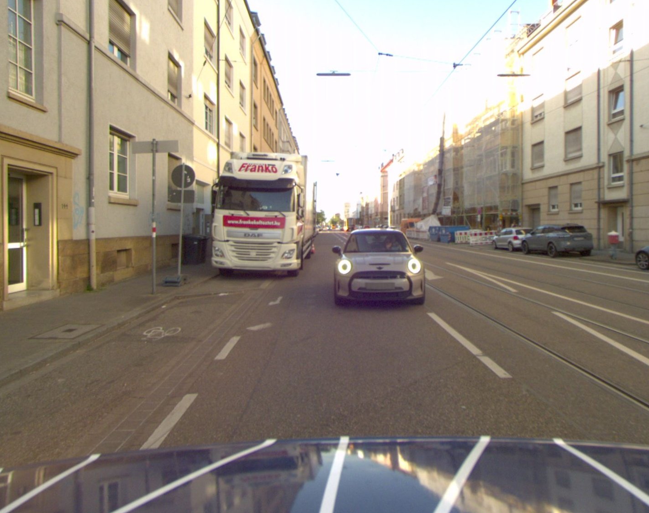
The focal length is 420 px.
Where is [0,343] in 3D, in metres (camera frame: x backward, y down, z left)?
(-5.82, 1.13, 4.27)

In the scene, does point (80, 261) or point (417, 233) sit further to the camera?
point (417, 233)

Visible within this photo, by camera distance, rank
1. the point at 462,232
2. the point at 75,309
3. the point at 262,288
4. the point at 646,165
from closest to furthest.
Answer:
the point at 75,309, the point at 262,288, the point at 646,165, the point at 462,232

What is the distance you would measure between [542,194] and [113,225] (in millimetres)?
26471

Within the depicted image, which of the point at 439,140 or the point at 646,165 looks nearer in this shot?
the point at 646,165

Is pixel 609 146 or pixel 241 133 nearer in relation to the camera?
pixel 609 146

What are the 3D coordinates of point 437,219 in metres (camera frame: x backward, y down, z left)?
(-44.63, -4.10, -12.47)

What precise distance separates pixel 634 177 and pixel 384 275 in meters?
18.5

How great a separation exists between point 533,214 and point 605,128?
980 cm

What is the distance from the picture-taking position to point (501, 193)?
34146 mm

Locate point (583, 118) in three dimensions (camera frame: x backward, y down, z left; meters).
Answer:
(-22.75, -7.93, -14.94)

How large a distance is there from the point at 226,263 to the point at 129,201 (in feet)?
10.2

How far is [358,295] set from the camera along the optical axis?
7305 mm

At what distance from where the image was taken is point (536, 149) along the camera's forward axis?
28382mm

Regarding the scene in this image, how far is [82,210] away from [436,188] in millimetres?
42911

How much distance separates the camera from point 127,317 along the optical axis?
7415mm

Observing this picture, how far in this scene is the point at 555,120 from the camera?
83.9 ft

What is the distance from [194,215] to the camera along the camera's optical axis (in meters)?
16.6

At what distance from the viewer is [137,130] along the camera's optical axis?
38.0 ft

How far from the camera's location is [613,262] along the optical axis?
16.4 m

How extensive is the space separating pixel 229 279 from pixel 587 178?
822 inches

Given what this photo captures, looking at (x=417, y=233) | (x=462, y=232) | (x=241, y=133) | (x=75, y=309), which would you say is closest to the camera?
(x=75, y=309)

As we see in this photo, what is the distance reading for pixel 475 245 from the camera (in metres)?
31.2
